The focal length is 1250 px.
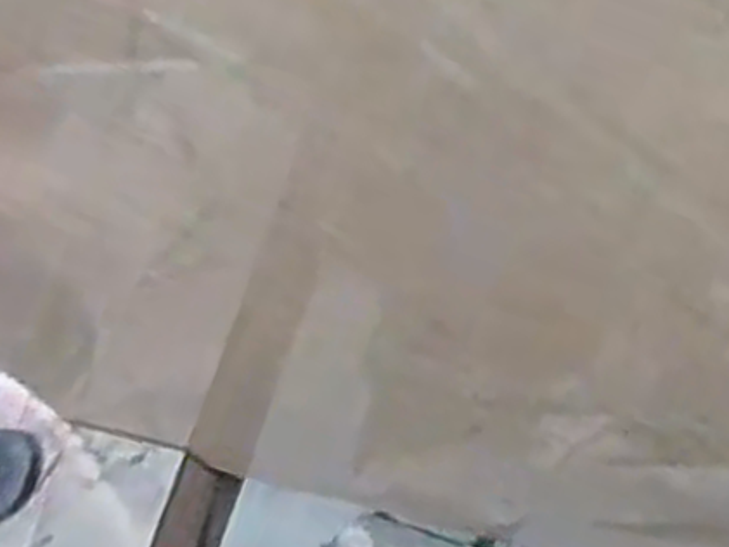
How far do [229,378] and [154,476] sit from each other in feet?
0.454

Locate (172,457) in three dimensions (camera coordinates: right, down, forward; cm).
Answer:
(-21.1, 21.0, 145.6)

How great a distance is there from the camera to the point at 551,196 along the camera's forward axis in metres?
1.479

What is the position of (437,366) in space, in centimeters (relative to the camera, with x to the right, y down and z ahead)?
(9.0, 11.3, 152.9)

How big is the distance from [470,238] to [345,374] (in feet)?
0.743

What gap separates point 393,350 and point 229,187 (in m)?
0.269

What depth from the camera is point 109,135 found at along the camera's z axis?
157.3 cm

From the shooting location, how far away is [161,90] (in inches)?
61.45

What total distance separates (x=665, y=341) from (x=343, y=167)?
1.421 feet

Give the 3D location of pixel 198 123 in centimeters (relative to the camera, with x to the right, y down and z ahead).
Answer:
(-18.5, -17.0, 153.9)

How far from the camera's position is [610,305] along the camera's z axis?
147.3 centimetres

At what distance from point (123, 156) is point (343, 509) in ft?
1.612

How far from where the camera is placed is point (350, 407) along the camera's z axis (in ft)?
5.073

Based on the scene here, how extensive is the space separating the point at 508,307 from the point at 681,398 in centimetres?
23.7

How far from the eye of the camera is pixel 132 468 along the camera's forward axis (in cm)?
145.8

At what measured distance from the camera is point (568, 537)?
57.74 inches

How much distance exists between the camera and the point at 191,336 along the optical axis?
1501 mm

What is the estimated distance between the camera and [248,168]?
1.531 metres
